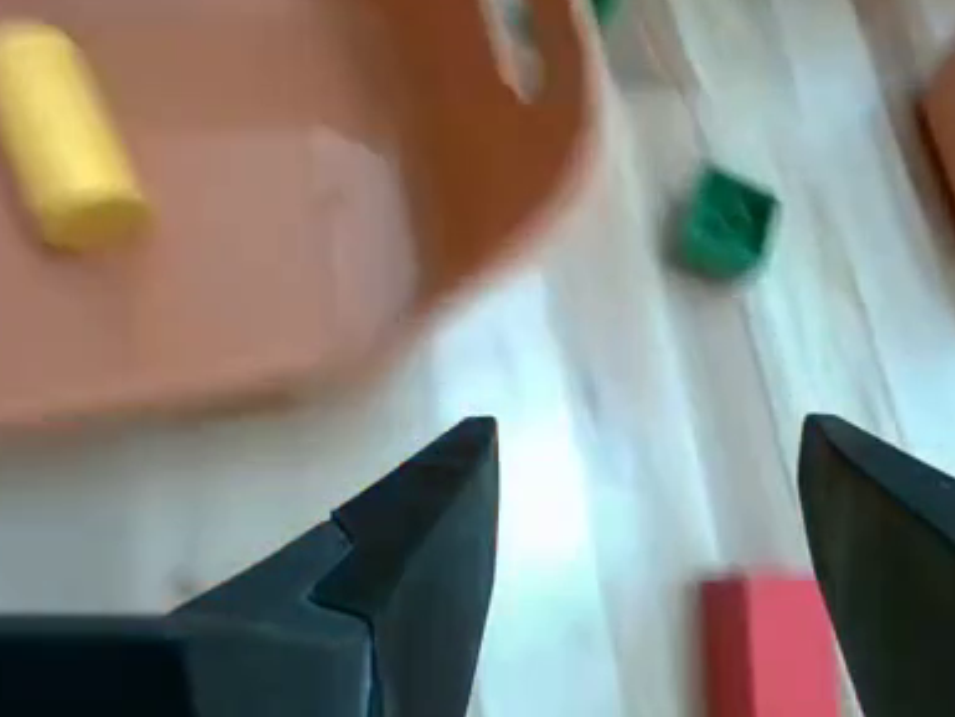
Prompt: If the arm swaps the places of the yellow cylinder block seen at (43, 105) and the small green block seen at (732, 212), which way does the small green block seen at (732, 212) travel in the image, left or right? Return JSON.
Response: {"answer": "left"}

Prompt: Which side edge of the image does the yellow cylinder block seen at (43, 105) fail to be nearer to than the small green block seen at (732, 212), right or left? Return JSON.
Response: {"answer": "right"}

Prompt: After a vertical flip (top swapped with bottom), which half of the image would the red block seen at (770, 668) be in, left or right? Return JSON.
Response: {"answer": "right"}

